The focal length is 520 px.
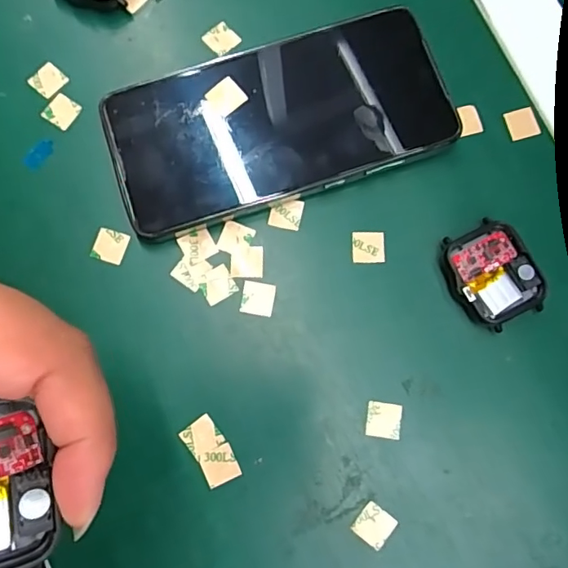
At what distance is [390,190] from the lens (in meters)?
0.254

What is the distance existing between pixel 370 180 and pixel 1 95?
0.193 meters

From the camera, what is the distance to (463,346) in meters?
0.243

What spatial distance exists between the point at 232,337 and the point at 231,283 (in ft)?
0.084

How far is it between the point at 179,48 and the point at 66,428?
8.45 inches

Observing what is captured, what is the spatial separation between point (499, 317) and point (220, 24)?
204mm

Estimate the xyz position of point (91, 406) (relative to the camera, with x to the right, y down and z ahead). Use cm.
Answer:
(-4.8, 3.1, 12.9)

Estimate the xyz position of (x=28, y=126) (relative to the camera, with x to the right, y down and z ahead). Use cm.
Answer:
(-12.9, -7.9, 26.1)

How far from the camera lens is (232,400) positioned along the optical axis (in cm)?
23.7

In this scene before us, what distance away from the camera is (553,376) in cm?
24.0

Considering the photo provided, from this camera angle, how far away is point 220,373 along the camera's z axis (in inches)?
9.40

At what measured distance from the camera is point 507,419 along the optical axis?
23.7cm

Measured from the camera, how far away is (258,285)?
0.247 meters

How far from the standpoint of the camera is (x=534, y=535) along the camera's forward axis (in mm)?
228

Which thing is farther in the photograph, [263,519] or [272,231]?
[272,231]

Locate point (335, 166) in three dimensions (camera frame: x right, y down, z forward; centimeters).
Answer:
(2.5, -5.6, 24.8)

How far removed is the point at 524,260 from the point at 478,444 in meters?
0.087

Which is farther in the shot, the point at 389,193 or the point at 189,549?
the point at 389,193

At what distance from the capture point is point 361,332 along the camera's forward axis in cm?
24.4

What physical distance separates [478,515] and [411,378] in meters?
0.066
